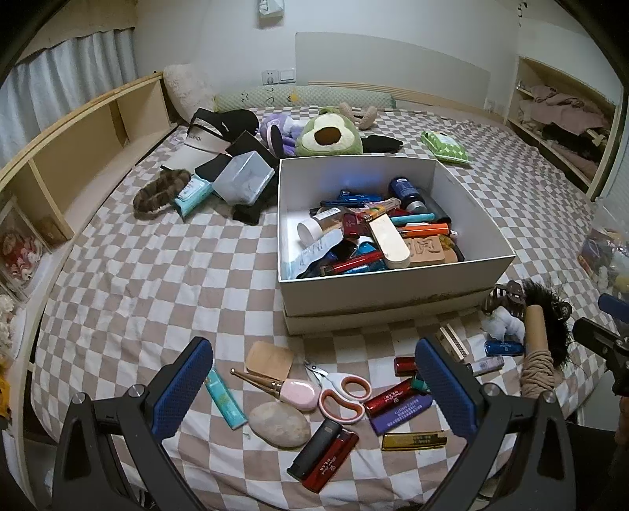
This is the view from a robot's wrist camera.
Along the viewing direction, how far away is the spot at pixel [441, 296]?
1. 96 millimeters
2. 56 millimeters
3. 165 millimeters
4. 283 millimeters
4.
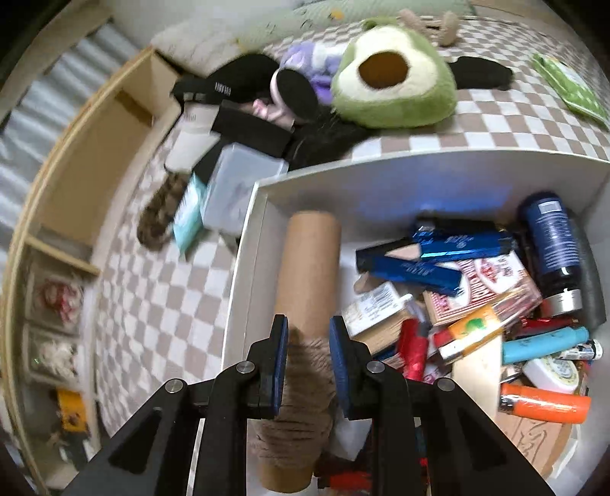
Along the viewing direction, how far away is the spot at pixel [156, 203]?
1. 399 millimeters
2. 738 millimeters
1.
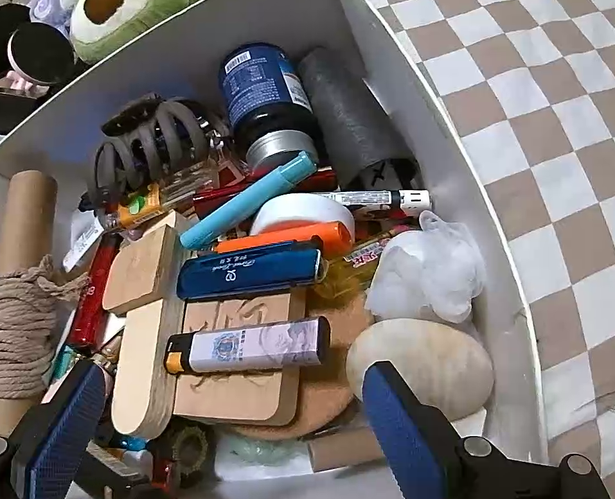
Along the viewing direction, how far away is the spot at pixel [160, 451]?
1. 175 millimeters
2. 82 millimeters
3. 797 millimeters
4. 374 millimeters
1.
